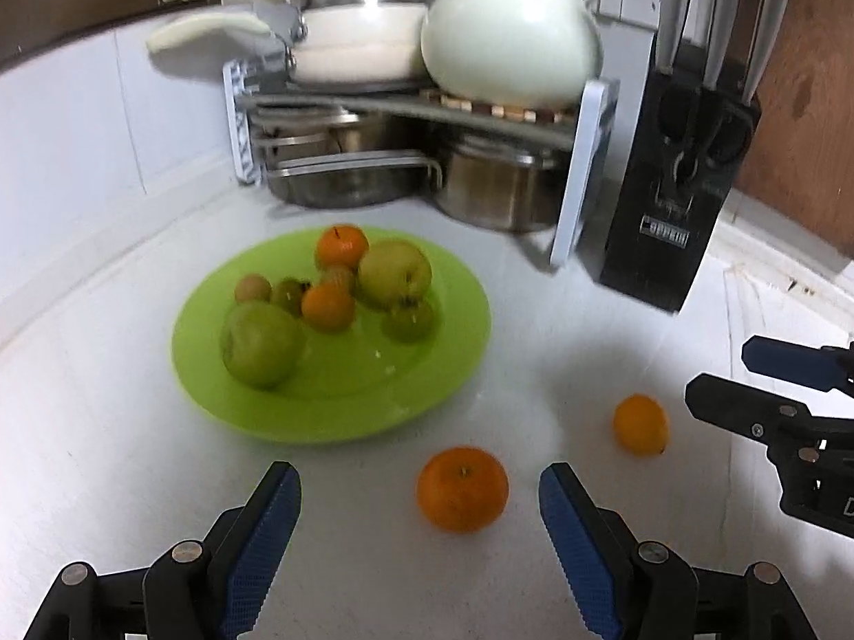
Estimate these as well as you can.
Suppose I flip the picture like a mirror. Where does the larger loose orange seen at (462,489) land relative to the black knife block seen at (676,188): left or right?
Answer:
right
Which way should the camera turn, left or right, for the black knife block seen at (676,188) to leave the frame before whatever is at the centre of the current view does?
Answer:
left
Comparing closeness to the camera, which of these claims is a mistake: the black knife block seen at (676,188) is nearer or the larger loose orange seen at (462,489) is nearer?
Answer:
the black knife block is nearer
If a loop walks image rows from top to bottom, which of the larger loose orange seen at (462,489) or the black knife block seen at (676,188) does it hit last?
Answer:
the larger loose orange
For which would a laser rangefinder at the camera measure a shorter light flight time: the larger loose orange seen at (462,489) or the black knife block seen at (676,188)?
Answer:
the larger loose orange
